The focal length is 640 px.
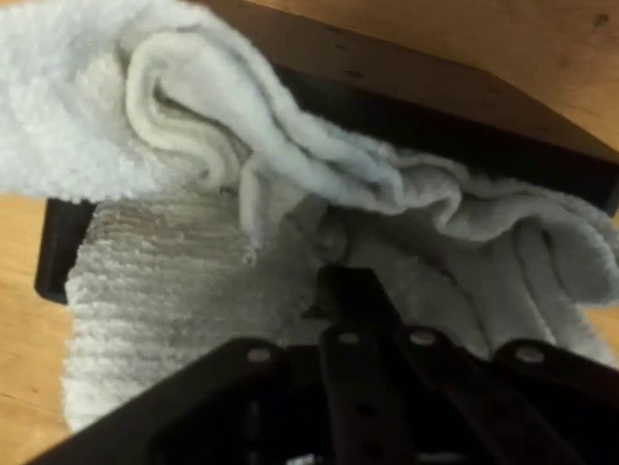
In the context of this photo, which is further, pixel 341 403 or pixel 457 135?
pixel 457 135

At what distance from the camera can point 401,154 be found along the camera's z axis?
154 mm

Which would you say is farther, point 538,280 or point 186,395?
point 538,280

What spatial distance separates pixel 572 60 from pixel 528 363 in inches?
7.67

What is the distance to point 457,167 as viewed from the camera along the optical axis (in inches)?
6.27

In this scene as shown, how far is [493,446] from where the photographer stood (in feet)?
0.305

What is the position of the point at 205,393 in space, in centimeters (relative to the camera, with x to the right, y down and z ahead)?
(-1.7, 2.7, 10.7)

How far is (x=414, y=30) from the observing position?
0.895ft

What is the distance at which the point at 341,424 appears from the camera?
0.313ft

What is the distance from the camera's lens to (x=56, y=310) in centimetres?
32.4

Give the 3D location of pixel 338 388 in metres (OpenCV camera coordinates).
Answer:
(0.004, 0.025, 0.105)

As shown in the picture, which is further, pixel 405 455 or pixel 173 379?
pixel 173 379

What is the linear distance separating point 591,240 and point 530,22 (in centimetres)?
14.6

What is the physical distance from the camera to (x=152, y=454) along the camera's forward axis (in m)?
0.092

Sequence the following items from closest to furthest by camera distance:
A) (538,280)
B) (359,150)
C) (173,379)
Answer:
1. (173,379)
2. (359,150)
3. (538,280)

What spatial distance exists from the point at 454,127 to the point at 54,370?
10.81 inches

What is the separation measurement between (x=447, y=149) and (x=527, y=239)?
34 mm

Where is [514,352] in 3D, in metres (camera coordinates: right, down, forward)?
(0.038, 0.023, 0.127)

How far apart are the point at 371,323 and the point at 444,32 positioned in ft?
0.568

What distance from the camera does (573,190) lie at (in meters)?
0.156

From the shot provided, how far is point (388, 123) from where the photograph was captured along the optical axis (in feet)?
0.482

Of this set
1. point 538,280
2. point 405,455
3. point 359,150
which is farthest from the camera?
point 538,280

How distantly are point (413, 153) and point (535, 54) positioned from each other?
15.1 cm
